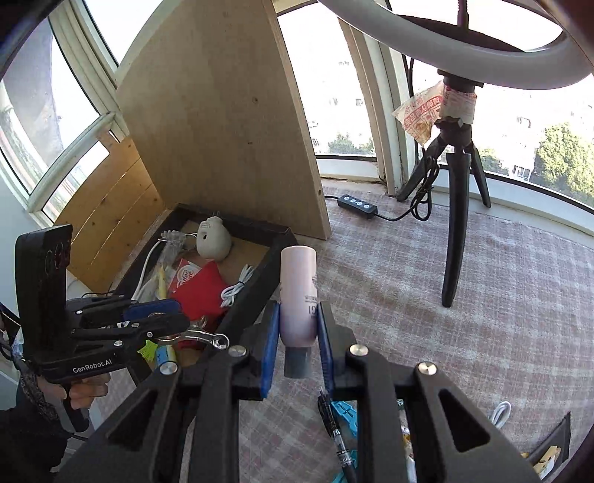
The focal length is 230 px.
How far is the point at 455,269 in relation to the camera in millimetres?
192

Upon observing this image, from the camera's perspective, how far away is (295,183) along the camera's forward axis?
0.941 ft

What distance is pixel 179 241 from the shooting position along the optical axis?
40.8 centimetres

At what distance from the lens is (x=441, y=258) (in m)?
0.247

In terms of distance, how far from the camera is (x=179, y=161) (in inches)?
15.96

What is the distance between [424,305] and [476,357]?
0.293ft

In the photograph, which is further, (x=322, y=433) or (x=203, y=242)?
(x=203, y=242)

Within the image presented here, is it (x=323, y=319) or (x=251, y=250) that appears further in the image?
(x=251, y=250)

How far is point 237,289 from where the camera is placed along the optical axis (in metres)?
0.276

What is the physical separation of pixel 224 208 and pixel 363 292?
30.5cm

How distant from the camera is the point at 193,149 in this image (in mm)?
353

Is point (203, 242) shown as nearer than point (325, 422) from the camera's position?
No

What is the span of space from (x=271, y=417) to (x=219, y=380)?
0.679 feet

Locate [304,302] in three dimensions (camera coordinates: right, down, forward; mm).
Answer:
(3, 28, 114)

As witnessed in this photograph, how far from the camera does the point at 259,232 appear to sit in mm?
337

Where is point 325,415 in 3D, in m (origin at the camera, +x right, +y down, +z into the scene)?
(0.027, 0.167, 0.183)

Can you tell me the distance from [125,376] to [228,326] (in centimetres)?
31.2

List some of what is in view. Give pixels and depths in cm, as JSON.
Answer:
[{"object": "pink bottle", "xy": [298, 294], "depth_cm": 11.5}]
